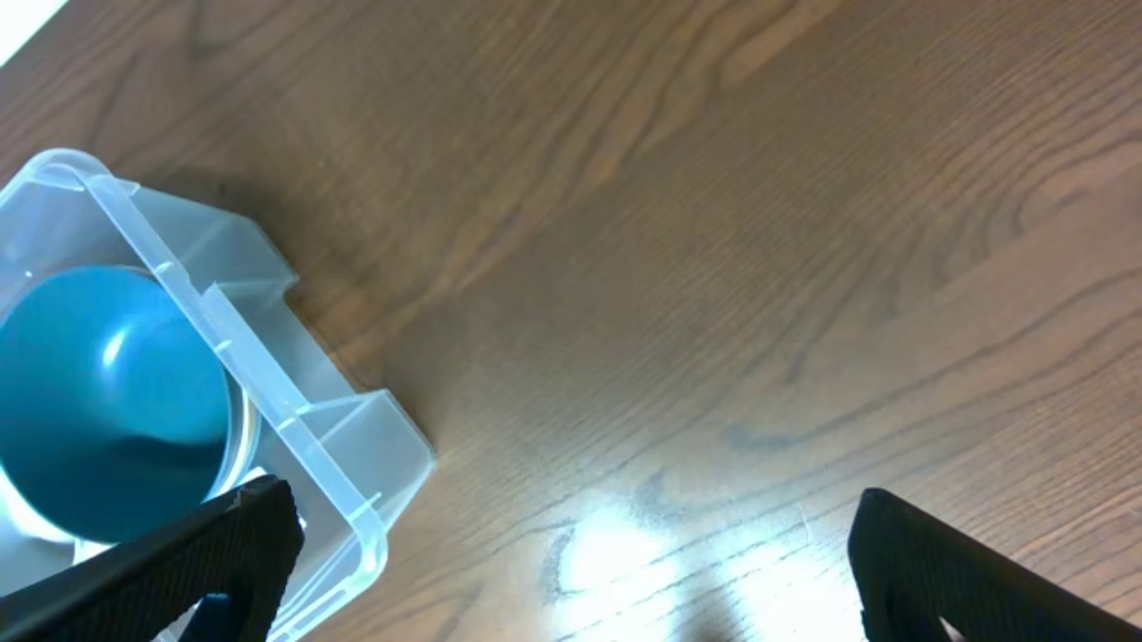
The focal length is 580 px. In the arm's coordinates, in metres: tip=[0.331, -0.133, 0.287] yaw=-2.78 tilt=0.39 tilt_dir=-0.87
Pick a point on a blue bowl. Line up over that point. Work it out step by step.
Blue bowl: at (113, 375)
Where the gripper would land: (628, 346)
Error right in the picture ≈ -0.354 m
Error up in the picture ≈ -0.024 m
Picture right, in the arm's axes = (cos(yaw), sin(yaw)) = (cos(-2.78), sin(-2.78)) = (-0.935, -0.354)
Picture up, in the arm's axes = (-sin(yaw), cos(yaw)) = (0.354, -0.935)
Move = error right * picture right + error up * picture up = -0.354 * (-0.935, -0.354) + (-0.024) * (0.354, -0.935) = (0.322, 0.148) m
Target = tip + move = (0.331, -0.133) + (0.322, 0.148) = (0.653, 0.015) m
Distance to move = sqrt(0.322^2 + 0.148^2) = 0.354 m
Lined up before moving (within 0.02 m)? 0.354 >= 0.02, so no
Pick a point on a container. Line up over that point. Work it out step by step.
Container: at (343, 444)
Where the gripper would land: (628, 346)
Error right in the picture ≈ -0.151 m
Error up in the picture ≈ -0.048 m
Picture right, in the arm's axes = (cos(yaw), sin(yaw)) = (cos(-2.78), sin(-2.78)) = (-0.935, -0.354)
Picture up, in the arm's axes = (-sin(yaw), cos(yaw)) = (0.354, -0.935)
Move = error right * picture right + error up * picture up = -0.151 * (-0.935, -0.354) + (-0.048) * (0.354, -0.935) = (0.124, 0.098) m
Target = tip + move = (0.331, -0.133) + (0.124, 0.098) = (0.455, -0.035) m
Distance to move = sqrt(0.124^2 + 0.098^2) = 0.158 m
Lined up before moving (within 0.02 m)? 0.158 >= 0.02, so no
